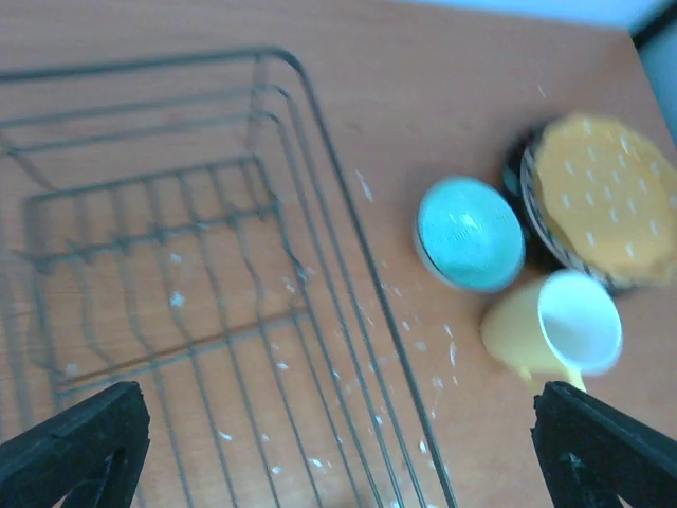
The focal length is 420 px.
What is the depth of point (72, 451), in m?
0.067
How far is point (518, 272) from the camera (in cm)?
45.7
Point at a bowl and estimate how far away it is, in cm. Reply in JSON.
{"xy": [469, 238], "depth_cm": 43.4}
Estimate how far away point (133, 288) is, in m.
0.357
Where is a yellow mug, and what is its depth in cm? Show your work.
Pixel: (555, 325)
Opposite edges: (513, 369), (606, 292)
Span in the image = sqrt((606 - 513)**2 + (369 - 292)**2) = 121 px
Physical span ~ 10.5 cm
Depth = focal length * physical span / span in the image = 420 * 10.5 / 121 = 36.4 cm
